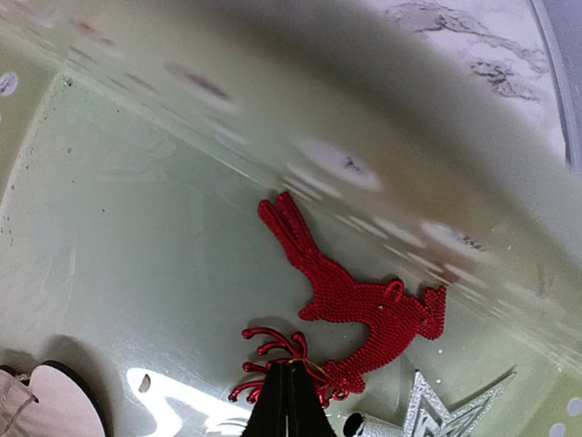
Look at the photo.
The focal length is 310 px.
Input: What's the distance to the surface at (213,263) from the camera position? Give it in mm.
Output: 97
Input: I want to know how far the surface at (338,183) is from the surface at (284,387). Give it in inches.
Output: 2.5
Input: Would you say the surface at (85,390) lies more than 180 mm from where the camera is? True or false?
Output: false
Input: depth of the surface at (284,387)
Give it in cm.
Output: 7.7
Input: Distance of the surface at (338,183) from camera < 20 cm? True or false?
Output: true
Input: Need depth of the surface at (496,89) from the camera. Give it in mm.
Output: 97
